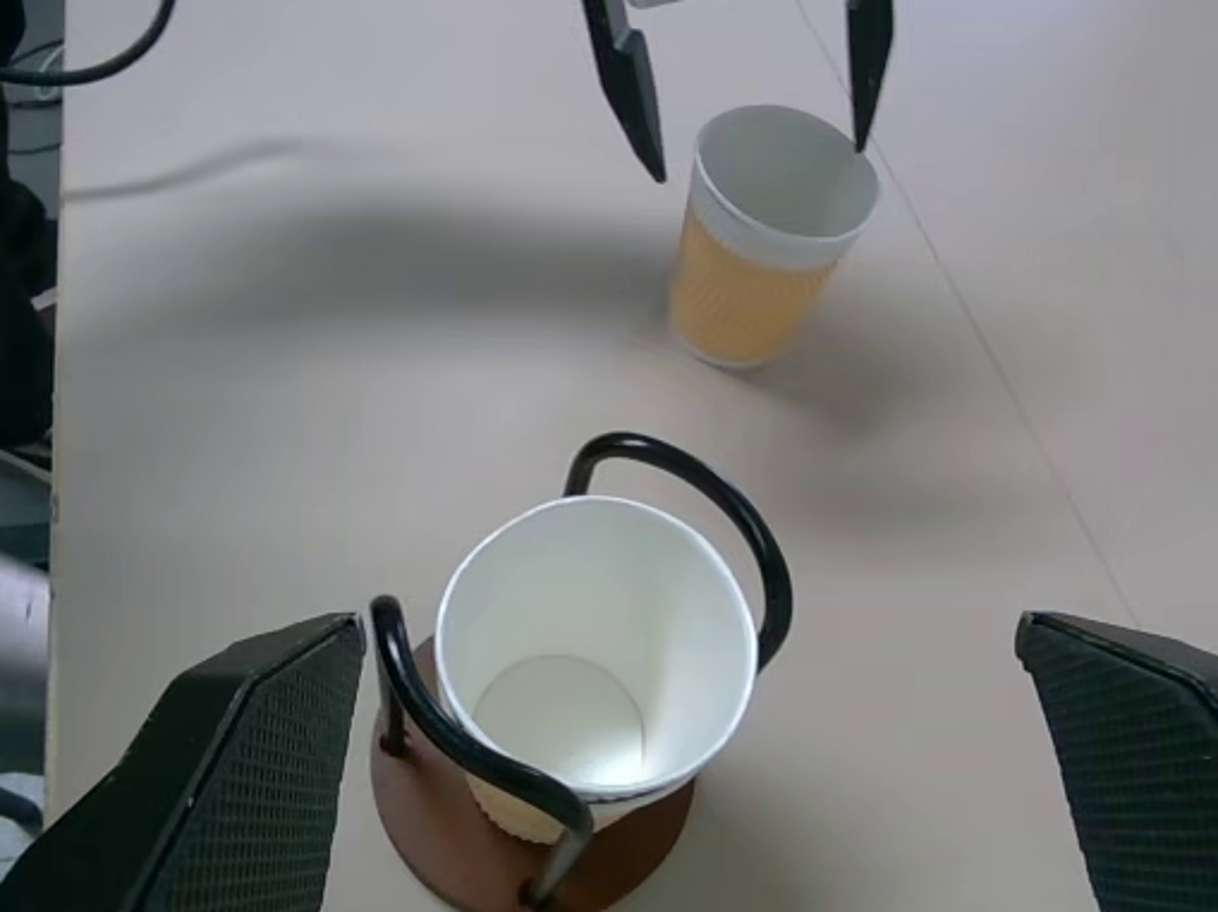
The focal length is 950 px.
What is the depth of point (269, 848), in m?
0.076
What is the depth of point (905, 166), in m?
0.486
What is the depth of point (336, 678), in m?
0.095
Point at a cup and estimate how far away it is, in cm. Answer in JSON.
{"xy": [781, 197], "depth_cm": 37.4}
